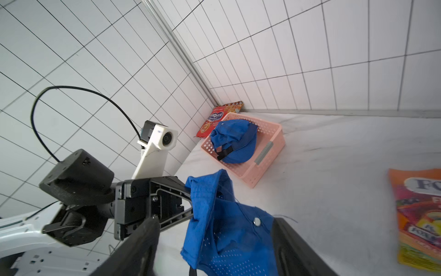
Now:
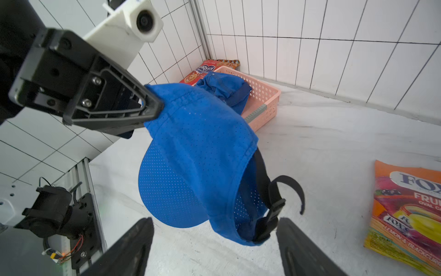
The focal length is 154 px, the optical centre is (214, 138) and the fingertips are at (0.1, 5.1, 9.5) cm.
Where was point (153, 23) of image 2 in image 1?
[172, 137]
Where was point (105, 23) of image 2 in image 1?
[145, 156]
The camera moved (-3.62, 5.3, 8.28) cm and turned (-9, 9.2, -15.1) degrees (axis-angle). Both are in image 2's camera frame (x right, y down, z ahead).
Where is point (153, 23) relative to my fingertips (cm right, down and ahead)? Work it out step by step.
Match in image 1: (172, 137)
Lens distortion: small, but non-square pixels can throw off triangulation
Depth by eye ≈ 16.5 cm
Right of the camera ≈ -6.5 cm
Down from the camera ≈ -11.4 cm
Offset = (right, down, depth) - fingertips = (-6.5, -11.4, 16.5) - (0.1, 5.1, 9.5) = (-6.6, -16.5, 7.0) cm
Between the fingers? no
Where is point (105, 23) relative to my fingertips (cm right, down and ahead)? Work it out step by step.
Match in image 1: (145, 156)
Lens distortion: small, but non-square pixels can throw off triangulation
Depth by eye ≈ 14.7 cm
Right of the camera ≈ -10.4 cm
Down from the camera ≈ -10.2 cm
Offset = (right, down, depth) - fingertips = (-10.4, -10.2, 14.7) - (0.1, 5.1, 9.5) = (-10.5, -15.3, 5.2) cm
Between the fingers? no
